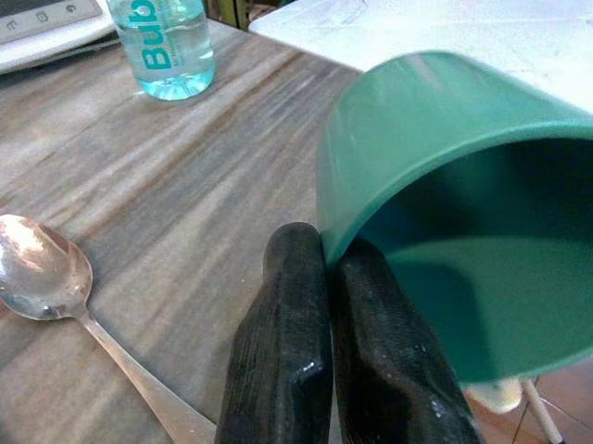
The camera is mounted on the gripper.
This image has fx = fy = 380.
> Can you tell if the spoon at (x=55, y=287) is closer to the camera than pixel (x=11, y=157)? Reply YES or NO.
YES.
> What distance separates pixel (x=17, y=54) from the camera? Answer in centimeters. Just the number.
31.4
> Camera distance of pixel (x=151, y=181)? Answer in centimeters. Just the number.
24.5
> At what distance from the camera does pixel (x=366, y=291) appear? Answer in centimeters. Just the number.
6.7
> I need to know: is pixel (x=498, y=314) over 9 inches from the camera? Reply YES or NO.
NO.
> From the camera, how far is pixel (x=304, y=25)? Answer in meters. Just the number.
0.413
